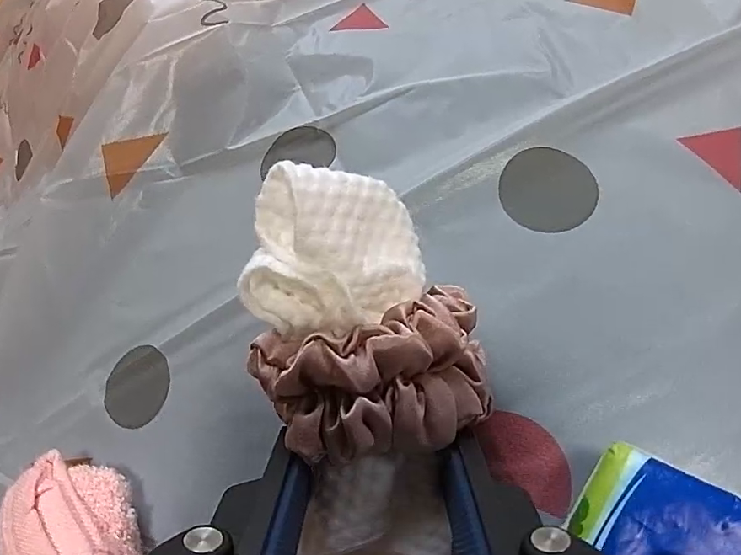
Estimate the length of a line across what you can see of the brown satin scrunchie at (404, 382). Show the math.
True size ≈ 4.7 cm
Edges: (276, 411), (483, 354)
Size in the image = √((483 - 276)² + (411 - 354)²) = 215 px
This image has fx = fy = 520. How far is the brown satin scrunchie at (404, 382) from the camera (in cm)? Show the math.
Distance = focal length × true size / size in the image = 520 × 4.7 / 215 = 11.4 cm
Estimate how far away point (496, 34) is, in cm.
18.9
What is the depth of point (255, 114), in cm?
20.5
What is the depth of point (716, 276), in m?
0.12
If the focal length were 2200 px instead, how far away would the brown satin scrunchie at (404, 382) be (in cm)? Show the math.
Distance = focal length × true size / size in the image = 2200 × 4.7 / 215 = 48.1 cm
